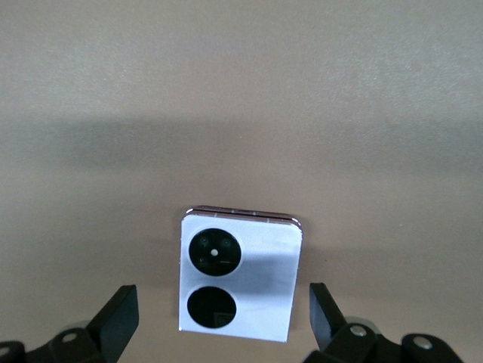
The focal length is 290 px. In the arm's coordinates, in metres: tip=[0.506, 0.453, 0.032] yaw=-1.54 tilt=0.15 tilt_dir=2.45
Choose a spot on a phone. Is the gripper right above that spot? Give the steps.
Phone: at (239, 276)
Spot straight below the gripper: (227, 276)
Error right in the picture ≈ 0.007 m
Error up in the picture ≈ 0.000 m
Picture right, in the arm's axes = (cos(yaw), sin(yaw)) = (cos(-1.54), sin(-1.54)) = (0.031, -1.000)
Picture up, in the arm's axes = (-sin(yaw), cos(yaw)) = (1.000, 0.031)
Move = error right × picture right + error up × picture up = 0.007 × (0.031, -1.000) + 0.000 × (1.000, 0.031) = (0.000, -0.007) m
Target = tip + move = (0.506, 0.453) + (0.000, -0.007) = (0.506, 0.446) m
Distance to move = √(0.000² + (-0.007)²) = 0.007 m
Lined up (within 0.02 m)? 0.007 < 0.02, so yes
